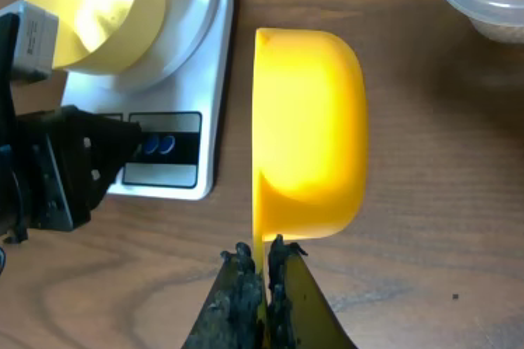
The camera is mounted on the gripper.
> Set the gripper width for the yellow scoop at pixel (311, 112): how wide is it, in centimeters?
About 2.6 cm.
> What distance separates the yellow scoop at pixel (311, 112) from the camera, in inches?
About 3.9 in.
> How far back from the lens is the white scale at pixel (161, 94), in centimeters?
About 34.7 cm.
